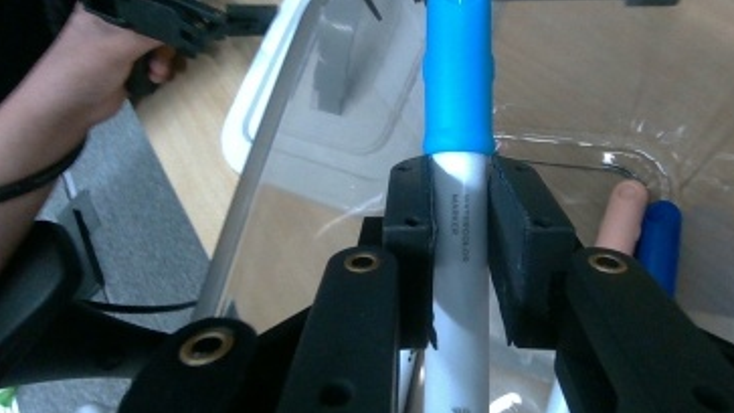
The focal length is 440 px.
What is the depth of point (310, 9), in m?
0.165
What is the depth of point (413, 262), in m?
0.078
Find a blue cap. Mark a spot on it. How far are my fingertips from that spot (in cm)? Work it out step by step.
Where the fingertips would meet: at (450, 201), depth ≈ 11.2 cm
Blue cap: at (457, 86), depth ≈ 10.6 cm
Ahead = object depth − fingertip depth = 10.6 − 11.2 = -0.6 cm
Right of the fingertips ≈ 0.1 cm
Down from the fingertips ≈ -2.8 cm
Straight-line distance = √(ahead² + right² + down²) = √((-0.6)² + 0.1² + (-2.8)²) = 2.9 cm
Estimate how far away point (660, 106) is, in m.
0.235
